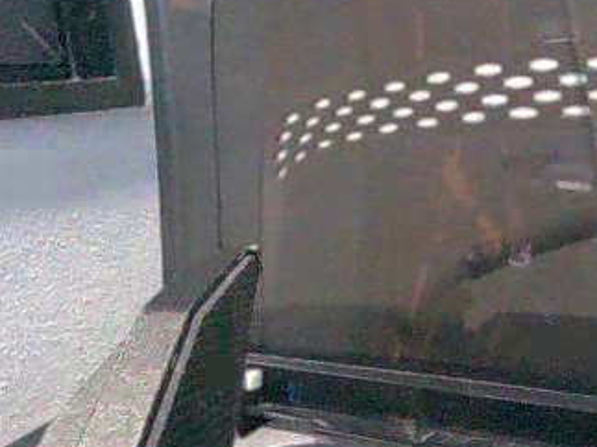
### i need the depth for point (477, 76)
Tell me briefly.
It's roughly 314 millimeters from the lens.

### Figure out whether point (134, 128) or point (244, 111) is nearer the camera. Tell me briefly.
Going with point (244, 111).

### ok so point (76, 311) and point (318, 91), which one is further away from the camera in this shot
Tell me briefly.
The farther one is point (76, 311).

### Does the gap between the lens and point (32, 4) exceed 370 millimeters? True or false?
true

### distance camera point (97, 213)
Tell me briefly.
571 millimeters, roughly.

